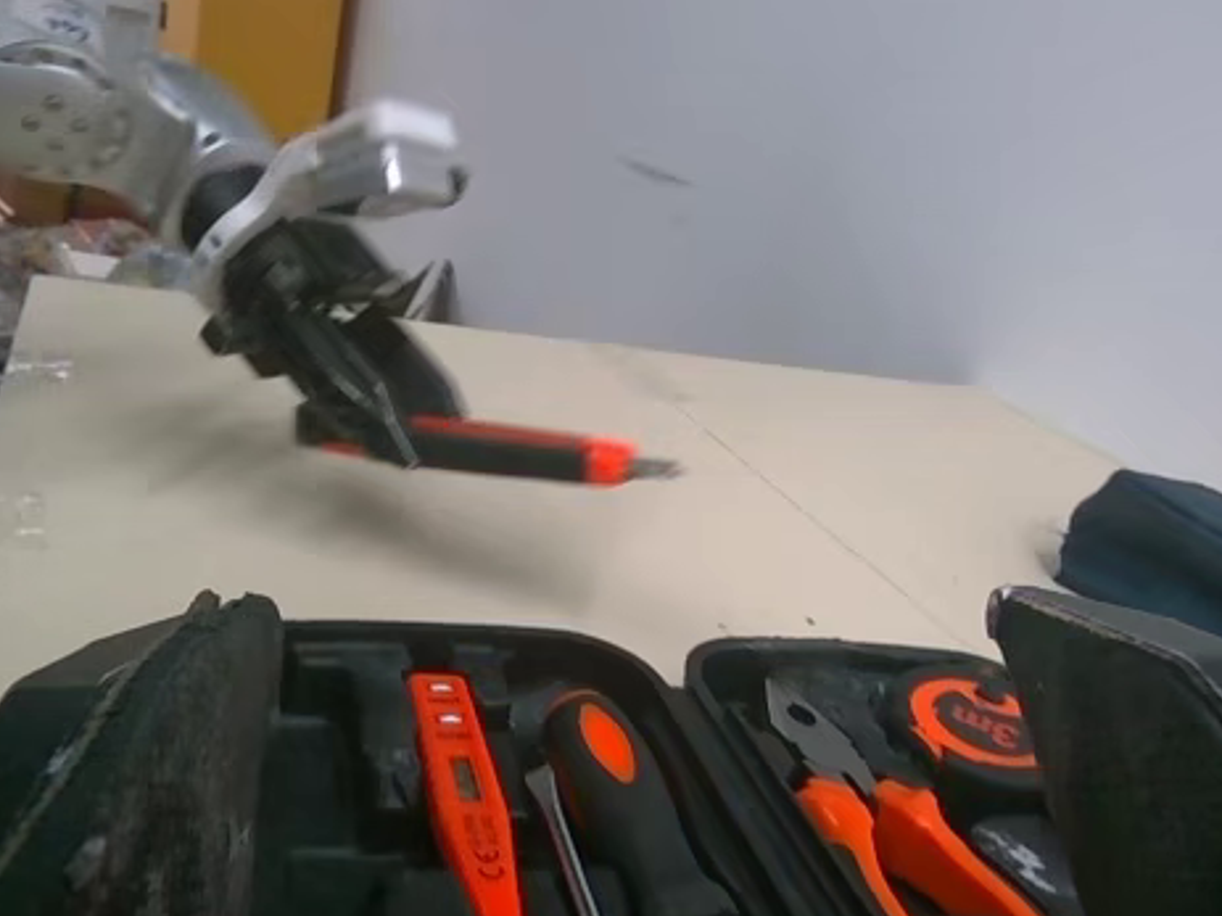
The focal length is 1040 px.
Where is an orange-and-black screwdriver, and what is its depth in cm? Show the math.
Position in the image: (468, 801)
Endpoints: (441, 845), (511, 827)
Size in pixels = sqrt((511 - 441)^2 + (845 - 827)^2) = 72 px
True size: about 1.7 cm
Distance = focal length * true size / size in pixels = 1040 * 1.7 / 72 = 24.6 cm
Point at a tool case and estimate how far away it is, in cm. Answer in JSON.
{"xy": [167, 914], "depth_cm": 6.9}
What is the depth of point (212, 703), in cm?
8.1
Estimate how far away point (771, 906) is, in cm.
23.8
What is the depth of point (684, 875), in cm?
24.0
